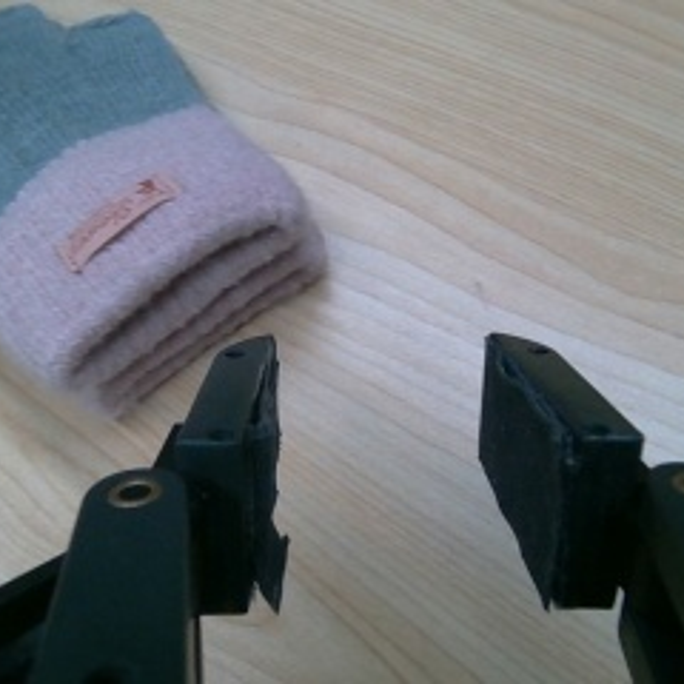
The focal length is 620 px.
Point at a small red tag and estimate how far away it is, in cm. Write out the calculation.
Pixel: (155, 192)
Edges: (64, 259), (167, 177)
Size in pixels = sqrt((167 - 64)^2 + (259 - 177)^2) = 132 px
Physical size ≈ 3.1 cm
Distance from the camera = focal length * physical size / size in pixels = 620 * 3.1 / 132 = 14.6 cm
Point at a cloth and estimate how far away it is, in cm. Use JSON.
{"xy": [98, 198], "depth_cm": 14.8}
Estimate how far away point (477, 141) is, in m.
0.200
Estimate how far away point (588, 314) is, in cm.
17.3
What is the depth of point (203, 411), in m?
0.079
